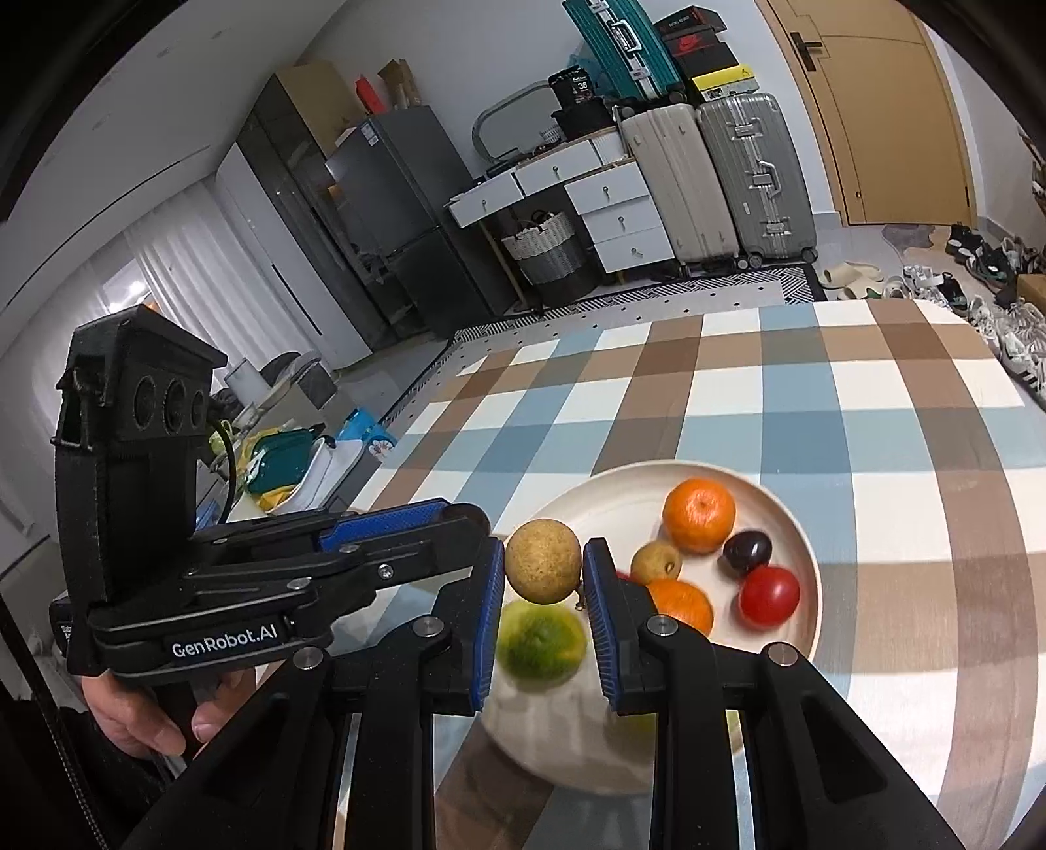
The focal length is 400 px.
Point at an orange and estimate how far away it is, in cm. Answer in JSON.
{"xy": [699, 512], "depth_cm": 22.2}
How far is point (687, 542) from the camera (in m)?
0.225
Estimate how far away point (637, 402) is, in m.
0.390
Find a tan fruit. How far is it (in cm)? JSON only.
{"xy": [659, 559], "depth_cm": 21.9}
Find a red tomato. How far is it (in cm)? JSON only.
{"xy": [768, 597], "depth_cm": 17.2}
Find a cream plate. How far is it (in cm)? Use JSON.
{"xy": [564, 733], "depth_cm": 18.6}
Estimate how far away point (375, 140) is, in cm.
166.6
